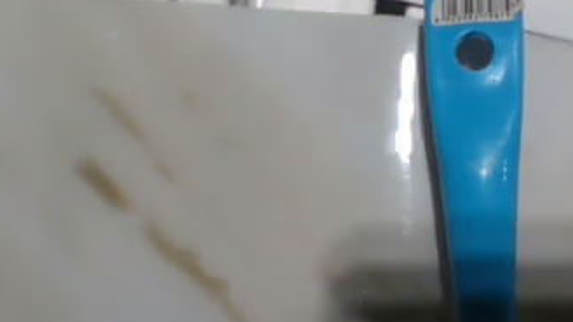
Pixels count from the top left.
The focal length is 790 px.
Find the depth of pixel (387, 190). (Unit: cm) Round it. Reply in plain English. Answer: Pixel (387, 190) lies at roughly 24 centimeters from the camera.
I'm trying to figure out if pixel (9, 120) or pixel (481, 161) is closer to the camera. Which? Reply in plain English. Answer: Of pixel (481, 161) and pixel (9, 120), the one nearer the lens is pixel (481, 161).
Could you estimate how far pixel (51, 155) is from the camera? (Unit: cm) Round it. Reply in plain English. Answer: Pixel (51, 155) is at a depth of 25 centimeters.
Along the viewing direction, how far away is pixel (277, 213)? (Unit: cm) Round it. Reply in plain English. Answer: The camera's distance to pixel (277, 213) comes out to 24 centimeters.
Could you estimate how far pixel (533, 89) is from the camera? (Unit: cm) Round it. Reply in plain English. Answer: Pixel (533, 89) appears at a camera distance of 23 centimeters.
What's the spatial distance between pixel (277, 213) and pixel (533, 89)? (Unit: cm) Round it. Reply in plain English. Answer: Measured point to point, pixel (277, 213) and pixel (533, 89) are 9 centimeters apart.
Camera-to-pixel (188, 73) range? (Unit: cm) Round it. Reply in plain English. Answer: The camera sees pixel (188, 73) at a depth of 25 centimeters.
